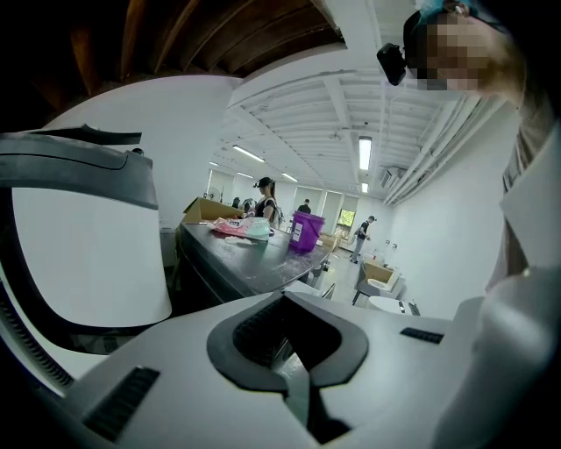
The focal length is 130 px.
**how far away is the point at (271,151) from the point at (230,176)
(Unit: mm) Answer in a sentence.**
The vector from the point at (230,176) to the point at (271,151) has a length of 1659 millimeters.

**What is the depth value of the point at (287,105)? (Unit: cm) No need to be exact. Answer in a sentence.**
The distance from the camera to the point at (287,105) is 168 centimeters.

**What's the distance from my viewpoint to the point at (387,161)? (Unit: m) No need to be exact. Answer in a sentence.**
The point at (387,161) has a depth from the camera of 2.28 meters.

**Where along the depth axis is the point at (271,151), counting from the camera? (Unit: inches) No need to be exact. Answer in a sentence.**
The distance from the camera to the point at (271,151) is 144 inches.

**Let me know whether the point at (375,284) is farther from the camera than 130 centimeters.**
yep

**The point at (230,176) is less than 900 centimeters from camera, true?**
yep

